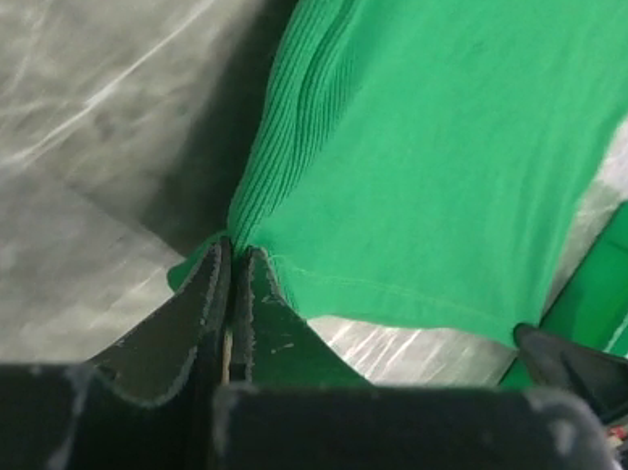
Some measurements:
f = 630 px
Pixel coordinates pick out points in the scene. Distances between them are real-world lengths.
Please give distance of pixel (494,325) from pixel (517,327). About 1.4in.
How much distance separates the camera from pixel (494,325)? About 18.0in.
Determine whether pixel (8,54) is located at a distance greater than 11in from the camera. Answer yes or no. No.
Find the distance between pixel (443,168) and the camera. About 11.8in.
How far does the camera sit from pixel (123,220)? About 7.0in.
